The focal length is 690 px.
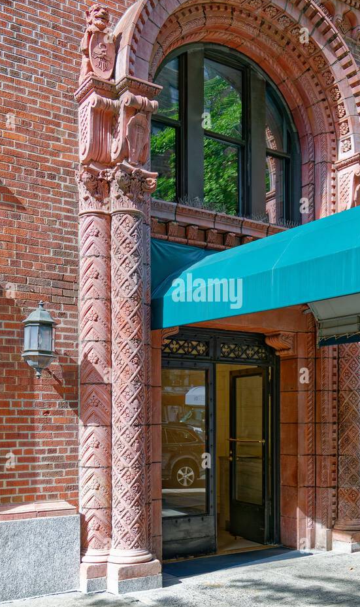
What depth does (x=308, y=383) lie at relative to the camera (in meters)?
9.80

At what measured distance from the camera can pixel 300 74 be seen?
10.3 meters

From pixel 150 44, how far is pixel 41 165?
2.02m

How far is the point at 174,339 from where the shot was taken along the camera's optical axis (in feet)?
29.5

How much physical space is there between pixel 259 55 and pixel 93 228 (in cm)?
413

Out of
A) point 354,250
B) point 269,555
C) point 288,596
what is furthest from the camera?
point 269,555

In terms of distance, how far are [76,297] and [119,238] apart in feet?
2.76

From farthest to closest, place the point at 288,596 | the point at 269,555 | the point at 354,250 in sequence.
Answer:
1. the point at 269,555
2. the point at 288,596
3. the point at 354,250

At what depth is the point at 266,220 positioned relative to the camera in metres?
9.92

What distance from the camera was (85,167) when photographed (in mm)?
7932

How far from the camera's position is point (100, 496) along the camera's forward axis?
7.58m

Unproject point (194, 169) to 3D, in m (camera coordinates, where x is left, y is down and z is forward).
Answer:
(-0.19, -1.77, 9.21)

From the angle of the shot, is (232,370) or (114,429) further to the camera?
(232,370)

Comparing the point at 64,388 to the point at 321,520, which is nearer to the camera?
the point at 64,388

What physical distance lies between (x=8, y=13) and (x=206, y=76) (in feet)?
9.93

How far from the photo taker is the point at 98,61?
799 cm

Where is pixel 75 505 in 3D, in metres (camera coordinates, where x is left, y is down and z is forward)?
(1.16, 2.24, 7.63)

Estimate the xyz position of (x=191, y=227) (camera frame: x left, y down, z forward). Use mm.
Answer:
(-146, -985, 8976)

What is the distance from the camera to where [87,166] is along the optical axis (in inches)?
312

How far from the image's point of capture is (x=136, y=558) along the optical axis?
740 centimetres

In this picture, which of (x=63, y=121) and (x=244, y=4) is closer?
(x=63, y=121)

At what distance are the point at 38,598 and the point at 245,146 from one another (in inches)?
254

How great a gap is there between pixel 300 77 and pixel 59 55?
3.92 metres
